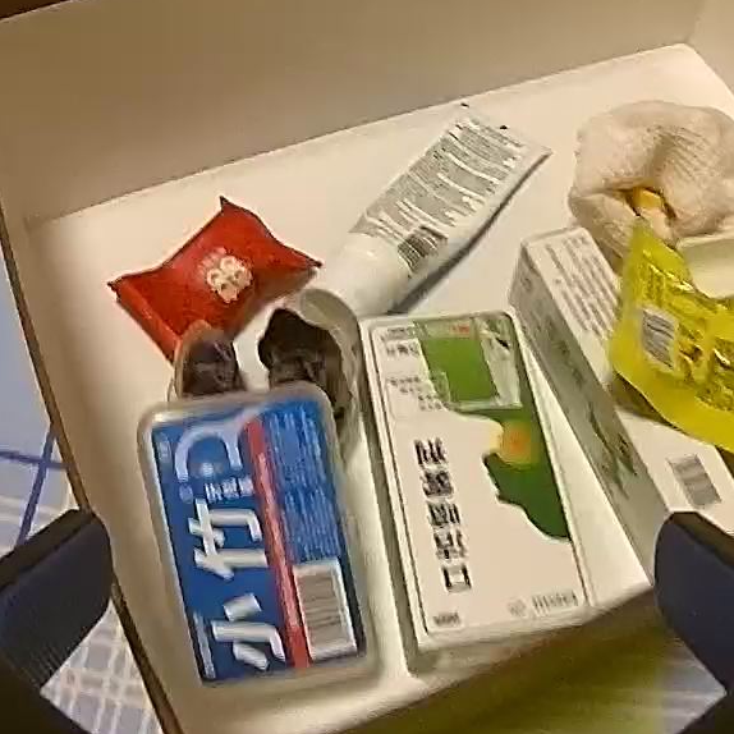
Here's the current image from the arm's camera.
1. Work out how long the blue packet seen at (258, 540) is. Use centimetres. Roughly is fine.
8
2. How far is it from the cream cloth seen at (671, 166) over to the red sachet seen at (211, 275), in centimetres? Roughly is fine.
18
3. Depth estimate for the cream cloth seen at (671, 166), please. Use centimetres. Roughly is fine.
35
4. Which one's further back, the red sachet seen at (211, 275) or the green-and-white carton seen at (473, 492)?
red sachet
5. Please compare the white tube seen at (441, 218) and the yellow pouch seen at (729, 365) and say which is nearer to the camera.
yellow pouch
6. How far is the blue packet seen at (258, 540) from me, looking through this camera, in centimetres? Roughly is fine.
25
